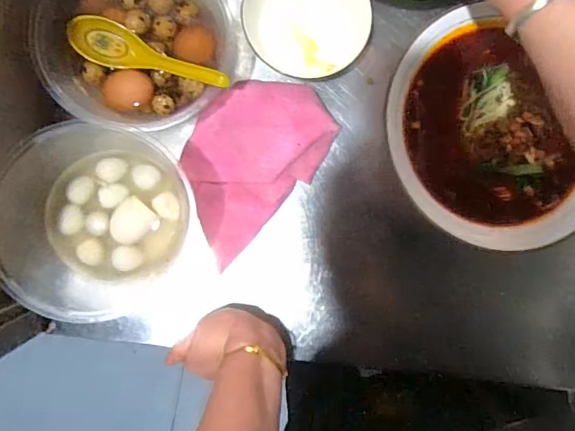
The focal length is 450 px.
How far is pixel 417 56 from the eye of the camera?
41.4 centimetres

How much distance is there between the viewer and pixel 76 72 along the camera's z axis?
1.434 ft

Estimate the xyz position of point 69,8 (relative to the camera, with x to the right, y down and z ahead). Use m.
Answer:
(-0.199, -0.191, 0.414)

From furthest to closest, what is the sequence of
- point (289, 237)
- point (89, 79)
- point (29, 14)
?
1. point (289, 237)
2. point (89, 79)
3. point (29, 14)

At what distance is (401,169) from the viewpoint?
0.419m

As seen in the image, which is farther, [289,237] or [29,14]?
[289,237]

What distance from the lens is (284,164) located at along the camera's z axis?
481 millimetres

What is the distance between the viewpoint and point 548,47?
289 millimetres

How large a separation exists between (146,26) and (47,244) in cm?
23.1

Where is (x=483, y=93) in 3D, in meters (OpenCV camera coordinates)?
(0.196, -0.122, 0.423)

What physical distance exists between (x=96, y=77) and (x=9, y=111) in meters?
0.079

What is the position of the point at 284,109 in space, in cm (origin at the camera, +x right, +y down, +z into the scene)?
(-0.2, -11.3, 46.6)

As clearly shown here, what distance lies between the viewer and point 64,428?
1397 mm

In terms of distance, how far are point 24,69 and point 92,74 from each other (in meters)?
0.055

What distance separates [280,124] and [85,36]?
20.1 centimetres

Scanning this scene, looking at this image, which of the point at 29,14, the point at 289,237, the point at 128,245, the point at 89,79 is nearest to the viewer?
the point at 29,14

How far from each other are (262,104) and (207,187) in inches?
4.14

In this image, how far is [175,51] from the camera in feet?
1.467

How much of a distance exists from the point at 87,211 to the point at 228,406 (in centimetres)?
23.9

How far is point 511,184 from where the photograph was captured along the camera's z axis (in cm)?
43.8

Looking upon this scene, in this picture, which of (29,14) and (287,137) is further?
(287,137)

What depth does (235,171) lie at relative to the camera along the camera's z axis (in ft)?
1.599

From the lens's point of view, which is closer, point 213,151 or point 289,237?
point 213,151
